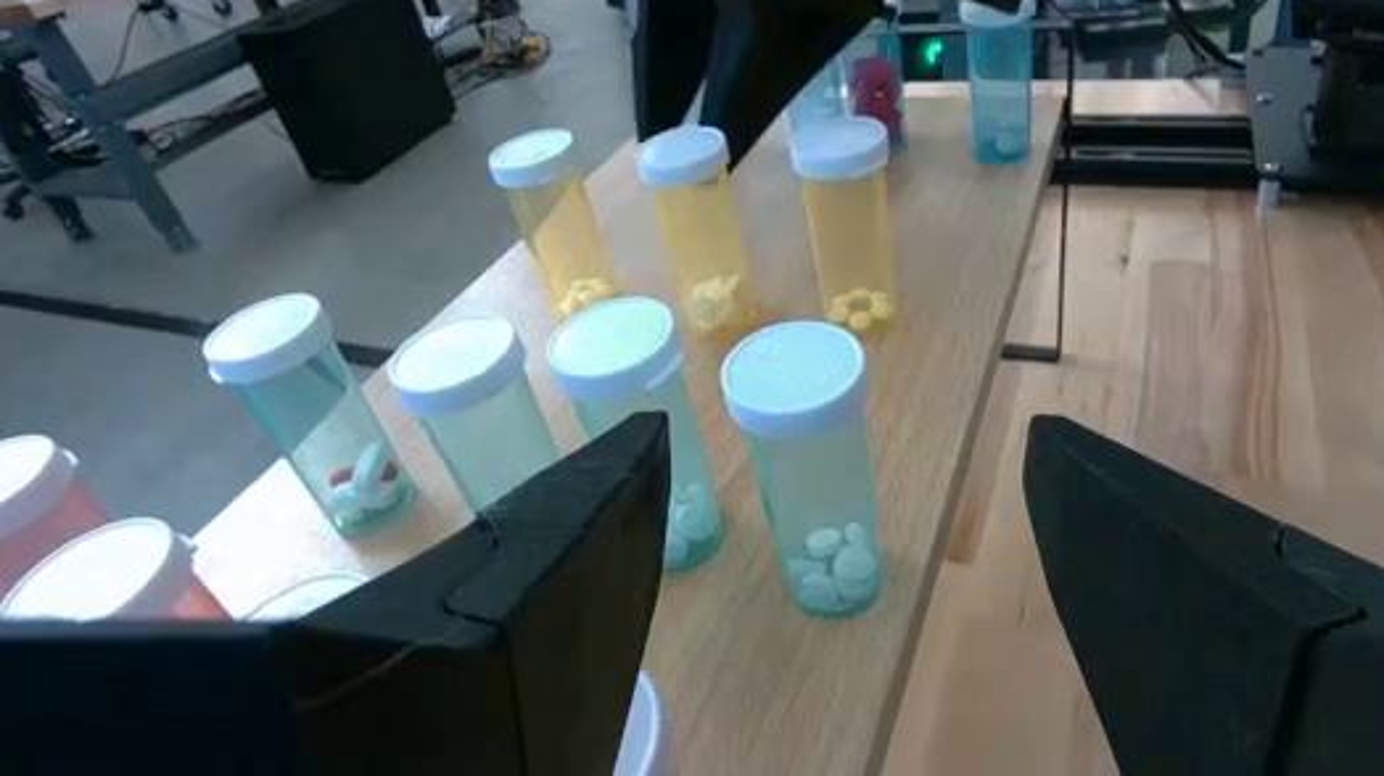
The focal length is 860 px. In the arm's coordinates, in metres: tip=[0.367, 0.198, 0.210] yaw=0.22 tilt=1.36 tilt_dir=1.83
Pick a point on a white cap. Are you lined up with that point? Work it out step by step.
White cap: pixel (796, 365)
Spot straight below the gripper: below the picture
Error right in the picture: about -0.012 m
Error up in the picture: about 0.043 m
Picture right, in the arm's axes = (cos(yaw), sin(yaw)) = (cos(0.22), sin(0.22)) = (0.976, 0.218)
Picture up, in the arm's axes = (-sin(yaw), cos(yaw)) = (-0.218, 0.976)
Move = error right * picture right + error up * picture up = -0.012 * (0.976, 0.218) + 0.043 * (-0.218, 0.976) = (-0.021, 0.039) m
Target = tip + move = (0.367, 0.198) + (-0.021, 0.039) = (0.346, 0.237) m
Length of the move = sqrt((-0.021)^2 + 0.039^2) = 0.044 m
Lined up (within 0.02 m)? 0.044 >= 0.02, so no
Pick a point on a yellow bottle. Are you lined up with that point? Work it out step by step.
Yellow bottle: pixel (532, 164)
Spot straight below the gripper: below the picture
Error right in the picture: about -0.090 m
Error up in the picture: about 0.155 m
Picture right, in the arm's axes = (cos(yaw), sin(yaw)) = (cos(0.22), sin(0.22)) = (0.976, 0.218)
Picture up, in the arm's axes = (-sin(yaw), cos(yaw)) = (-0.218, 0.976)
Move = error right * picture right + error up * picture up = -0.090 * (0.976, 0.218) + 0.155 * (-0.218, 0.976) = (-0.122, 0.132) m
Target = tip + move = (0.367, 0.198) + (-0.122, 0.132) = (0.245, 0.330) m
Length of the move = sqrt((-0.122)^2 + 0.132^2) = 0.180 m
Lined up (within 0.02 m)? 0.180 >= 0.02, so no
